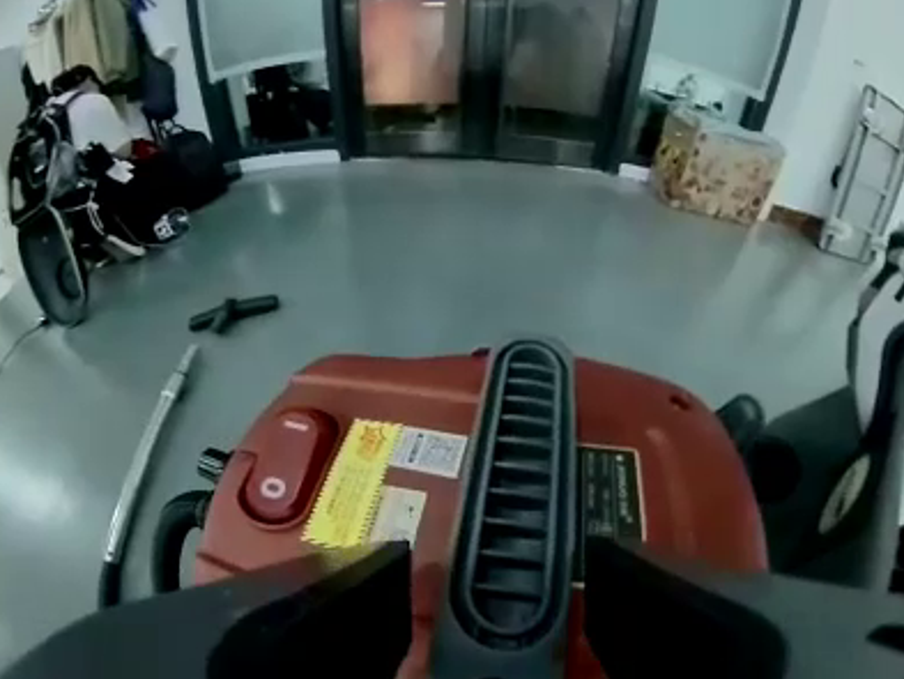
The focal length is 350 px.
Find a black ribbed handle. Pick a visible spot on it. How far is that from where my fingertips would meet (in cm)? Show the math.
Where the fingertips would meet: at (520, 526), depth: about 11.0 cm
Black ribbed handle: at (502, 491), depth: about 9.2 cm
Ahead = object depth - fingertip depth = 9.2 - 11.0 = -1.8 cm
Right of the fingertips: about -0.6 cm
Down from the fingertips: about -1.9 cm
Straight-line distance = sqrt(ahead^2 + right^2 + down^2) = sqrt((-1.8)^2 + (-0.6)^2 + (-1.9)^2) = 2.7 cm
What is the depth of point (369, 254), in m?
1.089
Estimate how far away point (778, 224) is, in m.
1.795
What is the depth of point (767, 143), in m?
1.319
